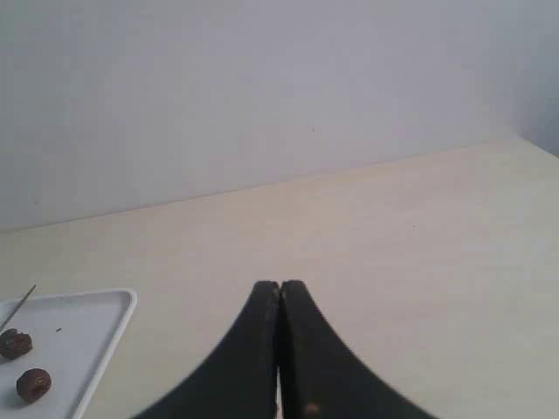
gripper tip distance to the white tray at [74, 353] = 39.3 centimeters.
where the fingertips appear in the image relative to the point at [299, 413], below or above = Above.
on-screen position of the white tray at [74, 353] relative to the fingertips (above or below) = Below.
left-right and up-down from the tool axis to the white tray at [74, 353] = 19.9 centimeters left, then 23.0 centimeters down.
